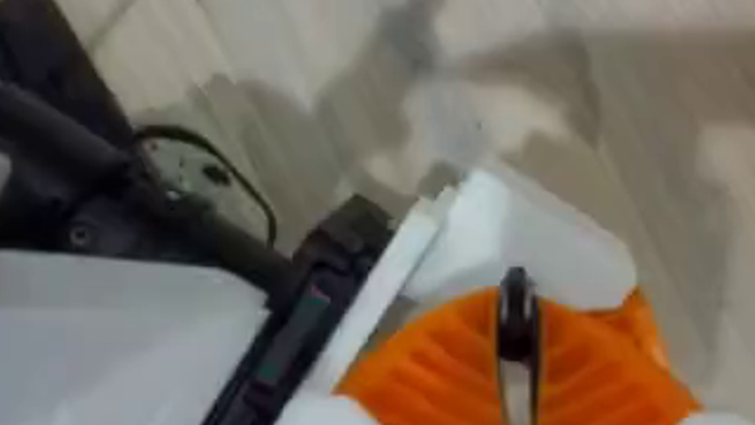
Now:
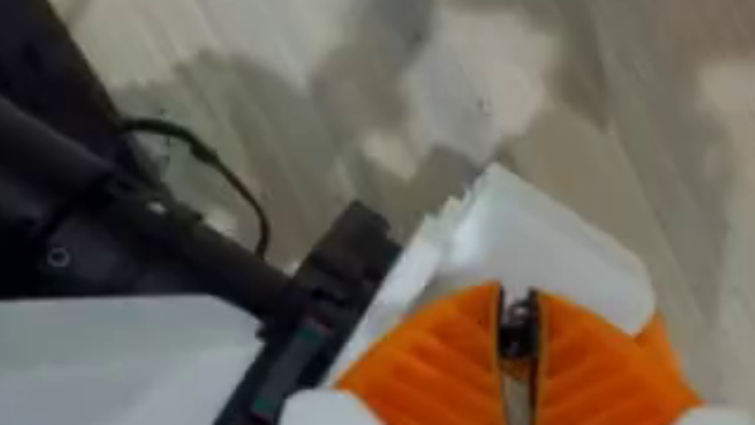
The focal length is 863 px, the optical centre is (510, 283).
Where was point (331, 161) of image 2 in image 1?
[336, 179]
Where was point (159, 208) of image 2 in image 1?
[173, 195]
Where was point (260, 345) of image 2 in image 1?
[265, 316]
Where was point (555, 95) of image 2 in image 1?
[549, 114]
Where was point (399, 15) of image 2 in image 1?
[403, 42]
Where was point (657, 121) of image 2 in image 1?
[645, 138]
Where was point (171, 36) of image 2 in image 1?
[186, 63]
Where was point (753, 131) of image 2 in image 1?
[738, 146]
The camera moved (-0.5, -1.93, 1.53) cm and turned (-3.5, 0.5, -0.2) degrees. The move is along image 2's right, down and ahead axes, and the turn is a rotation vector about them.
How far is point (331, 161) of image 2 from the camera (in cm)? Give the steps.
Same point in image 1: (336, 179)
Lens distortion: small
Corrected for the turn = (336, 179) rotated by (3.5, -0.5, 0.2) degrees = (327, 124)
Disparity in y = 124 − 161 = -37 px
Pixels from centre = 124 − 283 = -159 px
Depth = (focal length × move down − pixels from centre × move ahead) / disparity = (863 × (-1.93) − (-159) × 1.53) / (-37) = (-1665.59 − (-243.27)) / (-37) = -1422.32 / (-37) = 38.4 cm
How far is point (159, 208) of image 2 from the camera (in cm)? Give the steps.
Same point in image 1: (173, 195)
Lens distortion: small
Corrected for the turn = (173, 195) rotated by (3.5, -0.5, 0.2) degrees = (162, 140)
Disparity in y = 140 − 208 = -68 px
Pixels from centre = 140 − 283 = -143 px
Depth = (focal length × move down − pixels from centre × move ahead) / disparity = (863 × (-1.93) − (-143) × 1.53) / (-68) = (-1665.59 − (-218.79)) / (-68) = -1446.8 / (-68) = 21.3 cm
